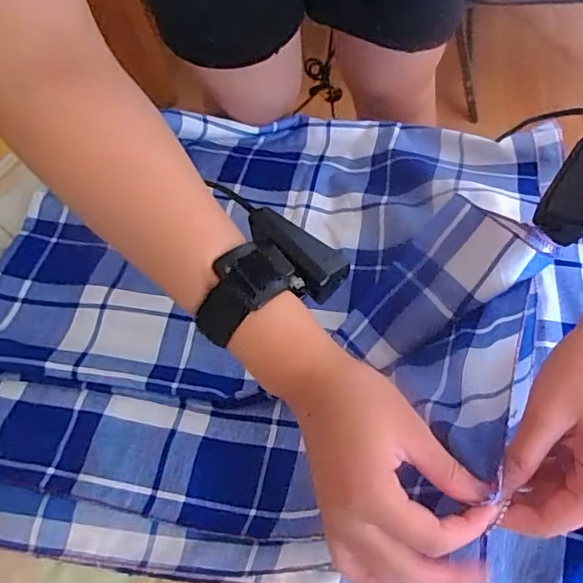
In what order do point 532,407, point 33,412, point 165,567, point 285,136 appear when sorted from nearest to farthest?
point 532,407 < point 165,567 < point 33,412 < point 285,136

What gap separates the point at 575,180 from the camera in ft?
0.91

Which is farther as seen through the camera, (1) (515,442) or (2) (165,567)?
(2) (165,567)

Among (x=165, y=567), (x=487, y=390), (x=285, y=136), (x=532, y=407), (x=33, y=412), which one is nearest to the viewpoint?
(x=532, y=407)

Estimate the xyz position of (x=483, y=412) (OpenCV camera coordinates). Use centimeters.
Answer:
(12.5, 7.9, 32.2)

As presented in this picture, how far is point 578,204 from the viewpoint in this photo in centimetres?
27.3

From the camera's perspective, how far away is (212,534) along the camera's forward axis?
0.44 meters

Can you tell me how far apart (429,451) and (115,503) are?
0.985 feet

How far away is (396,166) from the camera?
0.61 metres

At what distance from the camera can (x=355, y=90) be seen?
0.72 metres

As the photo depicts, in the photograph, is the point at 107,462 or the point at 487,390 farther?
the point at 107,462

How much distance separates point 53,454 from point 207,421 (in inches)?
5.10

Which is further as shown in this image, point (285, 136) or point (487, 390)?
point (285, 136)

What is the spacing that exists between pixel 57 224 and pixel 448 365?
45.9 cm

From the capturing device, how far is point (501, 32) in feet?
4.44

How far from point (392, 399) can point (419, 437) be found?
2.5 cm

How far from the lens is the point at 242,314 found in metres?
0.30

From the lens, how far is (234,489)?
45.4 centimetres

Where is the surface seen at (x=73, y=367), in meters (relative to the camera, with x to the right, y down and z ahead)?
(-0.193, 0.071, 0.517)

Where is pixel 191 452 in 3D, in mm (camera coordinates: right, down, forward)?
(-83, 141, 473)

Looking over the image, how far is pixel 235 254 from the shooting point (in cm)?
31.0

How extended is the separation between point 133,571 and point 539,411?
13.69 inches

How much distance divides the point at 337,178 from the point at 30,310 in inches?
13.82
